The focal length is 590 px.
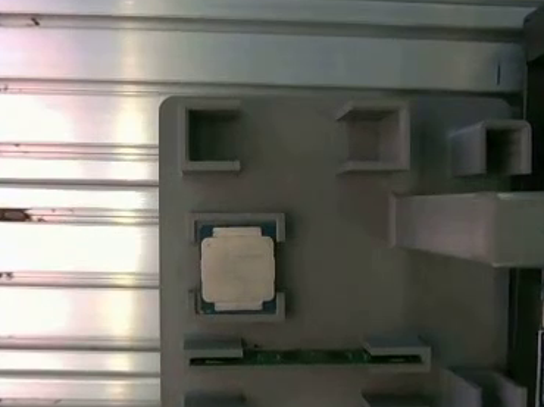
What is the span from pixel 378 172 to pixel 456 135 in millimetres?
50

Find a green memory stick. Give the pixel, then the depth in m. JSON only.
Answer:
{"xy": [305, 356], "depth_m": 0.353}

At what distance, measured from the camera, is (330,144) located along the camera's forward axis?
36.0 cm

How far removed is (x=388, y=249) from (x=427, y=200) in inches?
2.53

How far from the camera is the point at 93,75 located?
35.2cm

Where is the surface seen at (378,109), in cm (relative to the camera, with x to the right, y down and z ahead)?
(5.8, -5.2, 32.8)

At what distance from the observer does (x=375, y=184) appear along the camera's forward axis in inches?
14.32

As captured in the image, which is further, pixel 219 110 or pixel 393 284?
pixel 393 284

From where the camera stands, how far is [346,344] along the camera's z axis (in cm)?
36.2

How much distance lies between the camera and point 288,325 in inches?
14.10

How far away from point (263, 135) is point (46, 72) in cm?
13.9

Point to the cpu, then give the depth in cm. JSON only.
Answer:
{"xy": [238, 268], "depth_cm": 34.0}

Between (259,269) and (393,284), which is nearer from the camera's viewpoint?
(259,269)

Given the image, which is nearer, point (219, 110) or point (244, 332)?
point (219, 110)

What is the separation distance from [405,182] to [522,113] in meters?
0.09

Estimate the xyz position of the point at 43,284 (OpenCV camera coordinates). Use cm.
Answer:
(-14.1, 5.0, 35.0)

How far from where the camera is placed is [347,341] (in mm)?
362

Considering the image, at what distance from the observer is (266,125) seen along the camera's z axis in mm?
356

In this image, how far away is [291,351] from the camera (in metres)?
0.36
